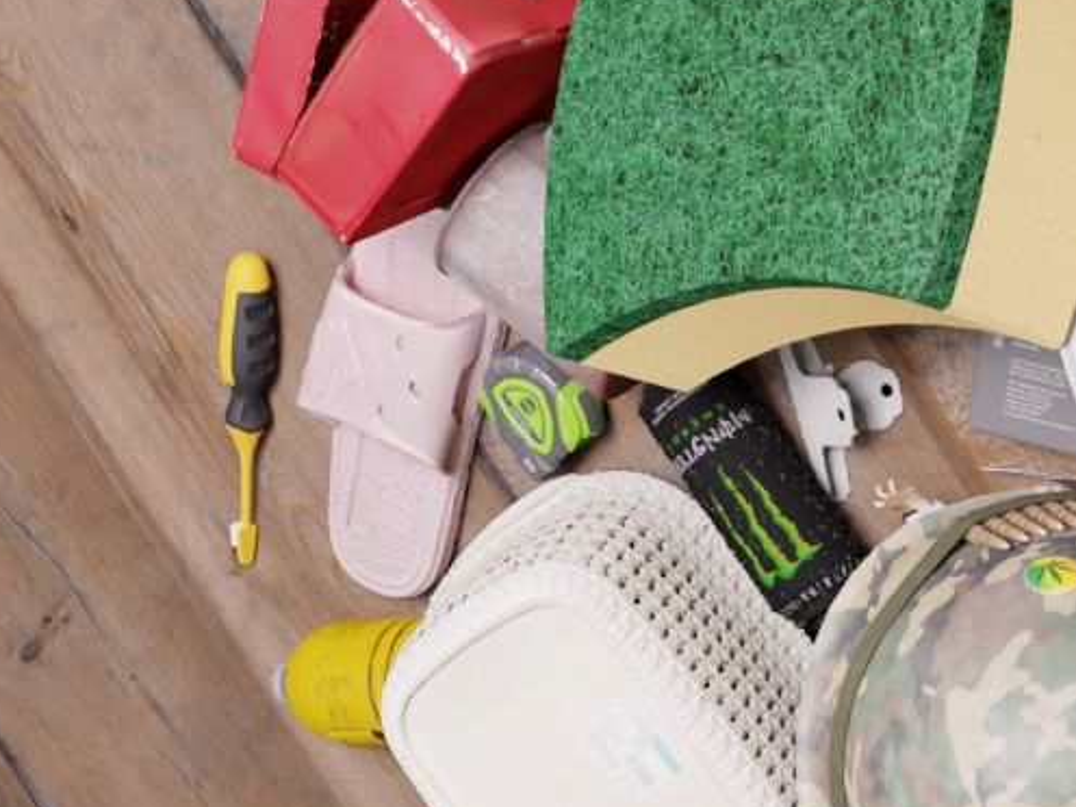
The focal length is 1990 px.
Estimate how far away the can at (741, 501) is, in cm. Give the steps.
Edge pixels: (647, 385), (818, 626)
True size ≈ 14.1 cm
Size in the image = √((818 - 647)² + (626 - 385)²) = 296 px
Distance = focal length × true size / size in the image = 1990 × 14.1 / 296 = 94.8 cm
